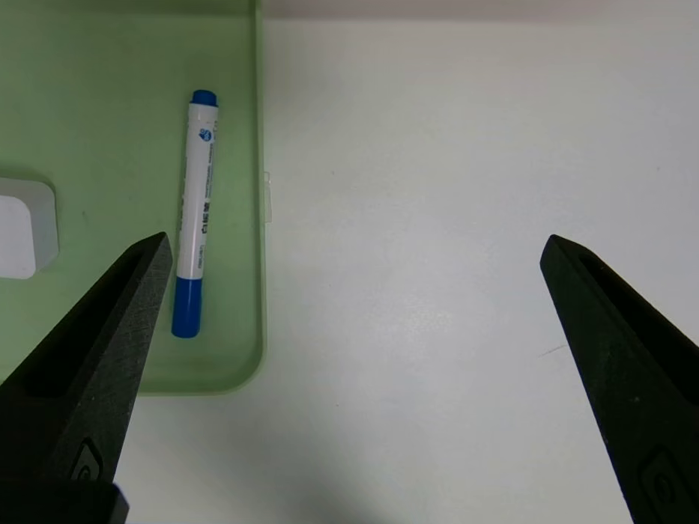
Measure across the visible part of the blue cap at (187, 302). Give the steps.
True span ≈ 3.8 cm
Opposite edges: (185, 338), (190, 279)
Apparent span = sqrt((190 - 185)^2 + (338 - 279)^2) = 59 px
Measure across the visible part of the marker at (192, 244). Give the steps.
True span ≈ 14.6 cm
Opposite edges: (185, 338), (204, 90)
Apparent span = sqrt((204 - 185)^2 + (338 - 90)^2) = 249 px
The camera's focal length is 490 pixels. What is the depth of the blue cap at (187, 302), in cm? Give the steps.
Distance = focal length * true span / apparent span = 490 * 3.8 / 59 = 31.6 cm
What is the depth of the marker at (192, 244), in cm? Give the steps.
Distance = focal length * true span / apparent span = 490 * 14.6 / 249 = 28.7 cm
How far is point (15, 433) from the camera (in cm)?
6.6
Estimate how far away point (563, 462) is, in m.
0.359
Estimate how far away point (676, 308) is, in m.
0.332
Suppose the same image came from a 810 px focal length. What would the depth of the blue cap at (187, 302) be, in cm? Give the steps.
Distance = focal length * true span / apparent span = 810 * 3.8 / 59 = 52.2 cm
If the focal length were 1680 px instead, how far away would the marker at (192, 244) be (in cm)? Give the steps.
Distance = focal length * true span / apparent span = 1680 * 14.6 / 249 = 98.5 cm
